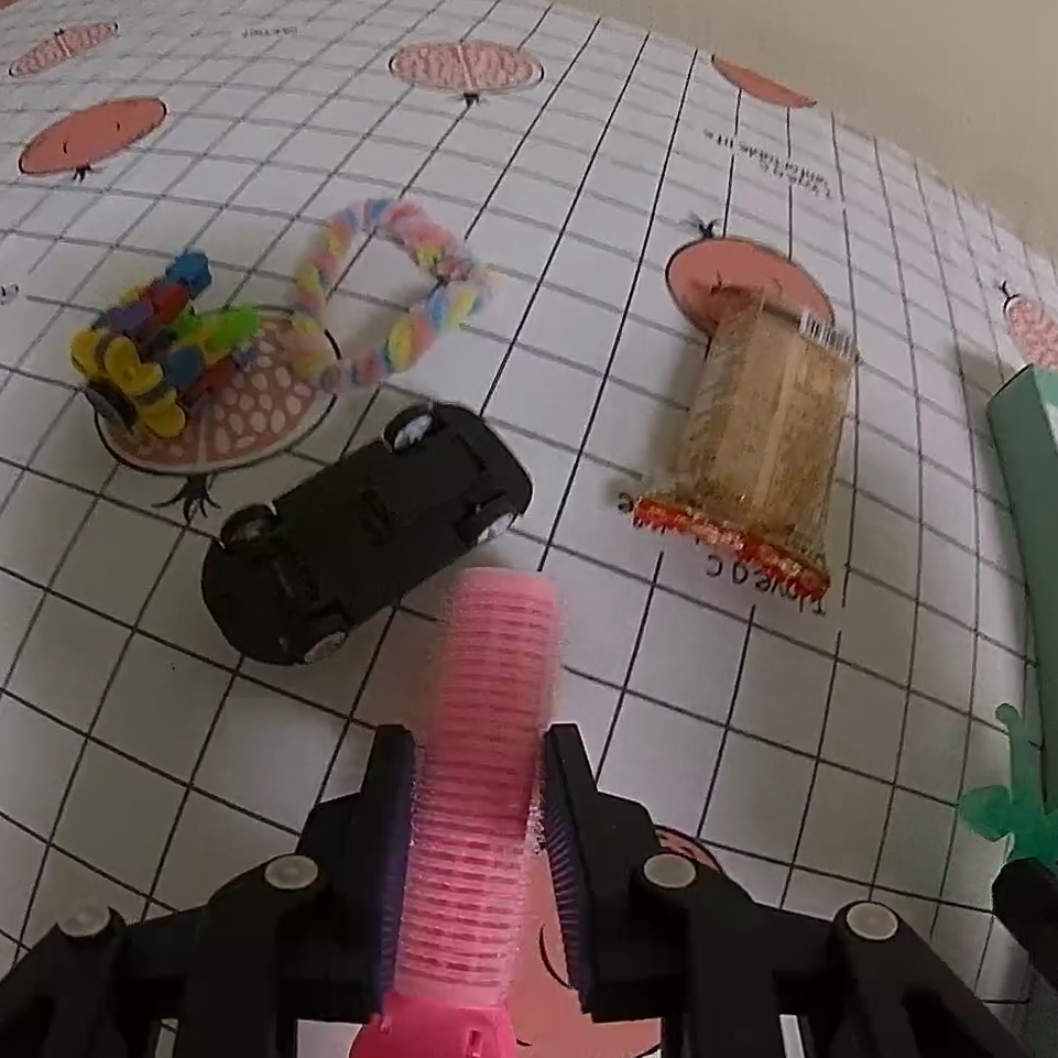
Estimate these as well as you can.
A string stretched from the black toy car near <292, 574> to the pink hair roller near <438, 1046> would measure 0.10 m.
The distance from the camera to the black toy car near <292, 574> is 0.14 m.
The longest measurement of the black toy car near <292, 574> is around 0.07 m.
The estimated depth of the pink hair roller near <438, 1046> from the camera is 0.10 m.
